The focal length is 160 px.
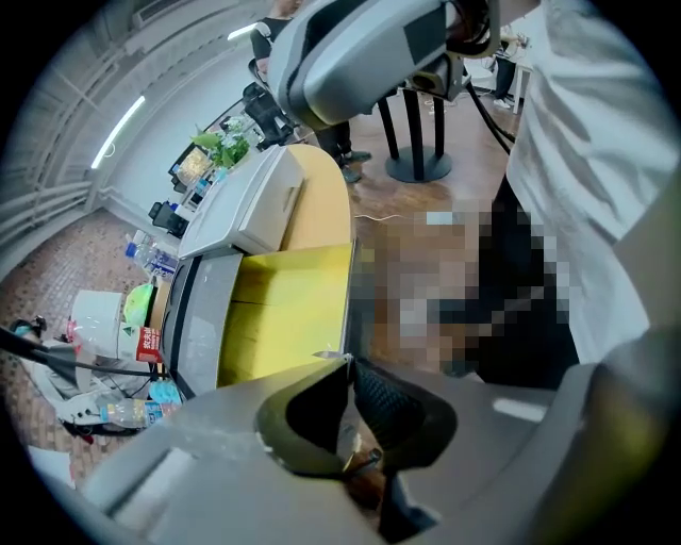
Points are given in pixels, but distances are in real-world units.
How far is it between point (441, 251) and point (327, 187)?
0.847 m

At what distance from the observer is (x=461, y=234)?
830 mm

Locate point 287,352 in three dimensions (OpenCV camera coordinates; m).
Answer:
(-0.058, 0.083, 0.153)

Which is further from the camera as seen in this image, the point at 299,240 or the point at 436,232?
the point at 436,232

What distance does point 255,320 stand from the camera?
18.6 centimetres

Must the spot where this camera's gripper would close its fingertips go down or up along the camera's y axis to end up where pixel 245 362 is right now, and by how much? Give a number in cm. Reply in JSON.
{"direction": "down", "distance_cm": 5.9}

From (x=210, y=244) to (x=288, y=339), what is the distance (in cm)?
15.9

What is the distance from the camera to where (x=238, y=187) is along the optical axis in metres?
0.199

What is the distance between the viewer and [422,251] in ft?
2.903

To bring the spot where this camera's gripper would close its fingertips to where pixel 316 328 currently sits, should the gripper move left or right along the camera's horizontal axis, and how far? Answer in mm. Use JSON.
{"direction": "left", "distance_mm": 35}

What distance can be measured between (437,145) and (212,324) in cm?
164.7

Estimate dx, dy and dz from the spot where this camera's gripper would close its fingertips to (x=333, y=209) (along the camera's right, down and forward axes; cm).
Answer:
(-2.1, -14.3, 10.4)

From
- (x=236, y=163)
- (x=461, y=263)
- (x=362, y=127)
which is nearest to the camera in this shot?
(x=236, y=163)

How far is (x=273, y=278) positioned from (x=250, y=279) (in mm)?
48

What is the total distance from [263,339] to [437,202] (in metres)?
1.218

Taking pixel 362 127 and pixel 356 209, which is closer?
pixel 356 209

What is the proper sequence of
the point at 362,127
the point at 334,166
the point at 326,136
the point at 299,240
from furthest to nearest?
the point at 362,127, the point at 326,136, the point at 334,166, the point at 299,240

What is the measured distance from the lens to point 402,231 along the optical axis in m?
0.980

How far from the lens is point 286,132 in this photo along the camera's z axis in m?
1.574

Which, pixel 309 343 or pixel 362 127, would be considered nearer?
pixel 309 343

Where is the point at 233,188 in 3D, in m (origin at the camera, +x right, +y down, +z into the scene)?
(-0.175, -0.136, 0.210)

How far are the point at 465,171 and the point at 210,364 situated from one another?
1648mm

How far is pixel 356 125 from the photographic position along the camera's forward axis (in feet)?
5.727

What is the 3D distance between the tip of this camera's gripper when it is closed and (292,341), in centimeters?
7.9

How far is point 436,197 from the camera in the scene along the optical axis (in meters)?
0.972

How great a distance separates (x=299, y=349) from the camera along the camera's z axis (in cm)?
15.2

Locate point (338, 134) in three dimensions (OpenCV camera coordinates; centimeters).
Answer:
(-3.4, -112.0, 105.5)
